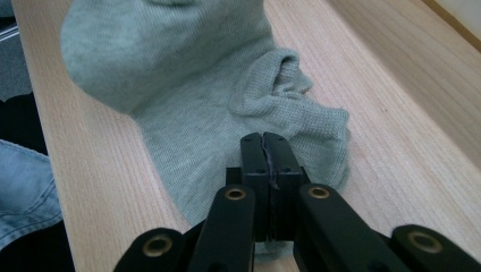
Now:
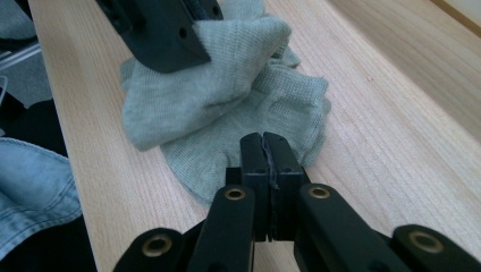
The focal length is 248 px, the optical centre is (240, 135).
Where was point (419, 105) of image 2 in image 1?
[434, 143]
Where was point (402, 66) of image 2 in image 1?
[418, 97]
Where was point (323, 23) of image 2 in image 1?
[337, 41]
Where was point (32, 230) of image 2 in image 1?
[12, 237]
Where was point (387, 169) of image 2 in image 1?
[398, 211]
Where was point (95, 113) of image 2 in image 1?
[83, 128]
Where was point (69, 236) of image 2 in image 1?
[52, 245]
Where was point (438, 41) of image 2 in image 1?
[457, 72]
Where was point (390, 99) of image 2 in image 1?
[405, 133]
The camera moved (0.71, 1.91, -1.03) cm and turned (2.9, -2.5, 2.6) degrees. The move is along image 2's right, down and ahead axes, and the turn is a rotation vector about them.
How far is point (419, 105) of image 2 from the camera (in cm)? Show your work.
Same point in image 1: (434, 143)
Lens distortion: small
Corrected for the turn = (434, 143) rotated by (-2.9, 2.5, -2.6) degrees = (453, 147)
Disparity in y = 147 - 105 = 42 px
Pixels from centre = 147 - 135 = 12 px
Depth = (focal length × move down - pixels from centre × move ahead) / disparity = (248 × 1.91 - 12 × (-1.03)) / 42 = (473.68 - (-12.36)) / 42 = 486.04 / 42 = 11.6 cm
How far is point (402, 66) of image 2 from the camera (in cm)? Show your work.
Same point in image 1: (418, 97)
Lens distortion: small
Corrected for the turn = (418, 97) rotated by (-2.9, 2.5, -2.6) degrees = (432, 100)
Disparity in y = 100 - 66 = 34 px
Pixels from centre = 100 - 135 = -35 px
Depth = (focal length × move down - pixels from centre × move ahead) / disparity = (248 × 1.91 - (-35) × (-1.03)) / 34 = (473.68 - 36.05) / 34 = 437.63 / 34 = 12.9 cm
